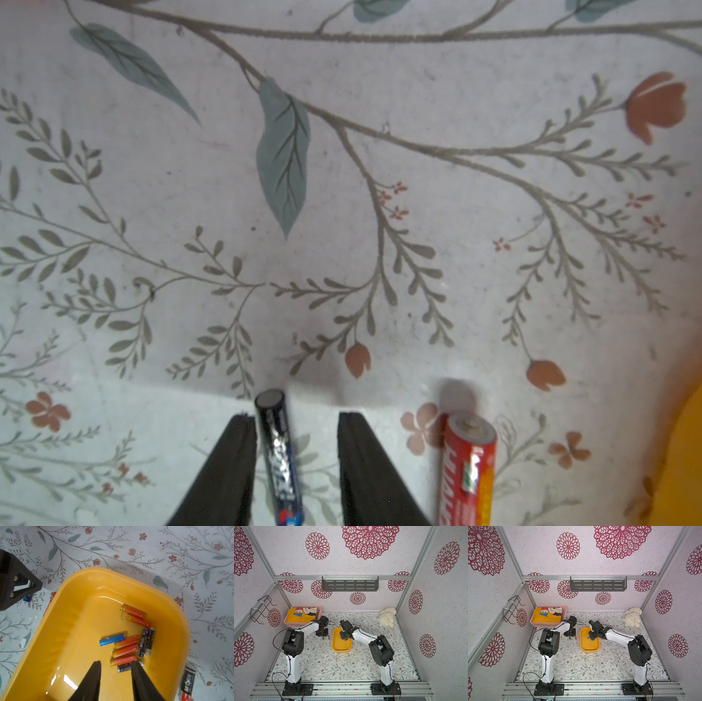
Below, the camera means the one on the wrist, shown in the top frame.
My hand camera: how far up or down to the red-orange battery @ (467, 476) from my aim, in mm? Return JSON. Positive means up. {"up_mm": -11}
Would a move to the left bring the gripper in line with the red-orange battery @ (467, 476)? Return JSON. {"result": false}
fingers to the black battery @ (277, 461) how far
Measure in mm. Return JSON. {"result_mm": 21}
